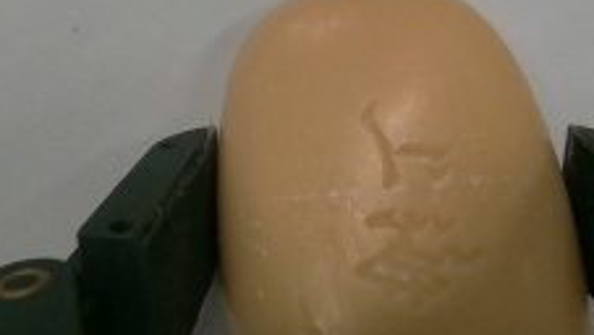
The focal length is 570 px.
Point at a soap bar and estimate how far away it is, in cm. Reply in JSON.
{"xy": [404, 273], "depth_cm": 7.4}
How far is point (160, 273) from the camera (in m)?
0.07
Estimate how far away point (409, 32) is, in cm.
9.0
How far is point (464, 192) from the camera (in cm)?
7.8
